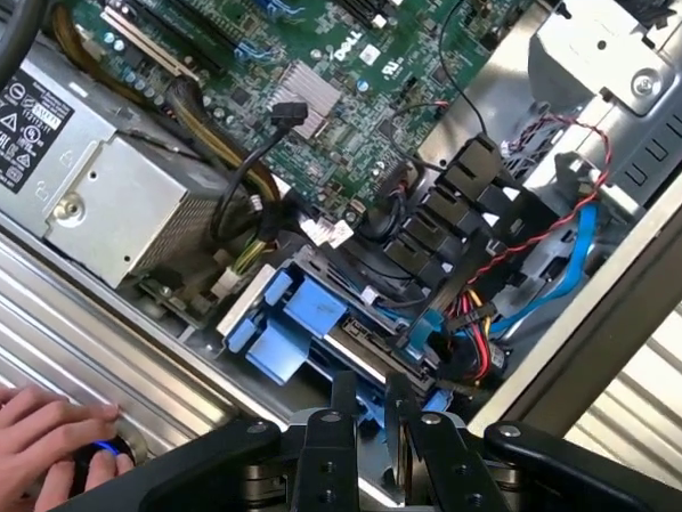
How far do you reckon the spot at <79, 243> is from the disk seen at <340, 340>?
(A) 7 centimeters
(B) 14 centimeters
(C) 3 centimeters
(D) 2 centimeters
(B) 14 centimeters
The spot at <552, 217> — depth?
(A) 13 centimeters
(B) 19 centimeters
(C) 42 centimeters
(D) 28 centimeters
(D) 28 centimeters
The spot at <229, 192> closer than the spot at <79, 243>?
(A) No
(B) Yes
(A) No
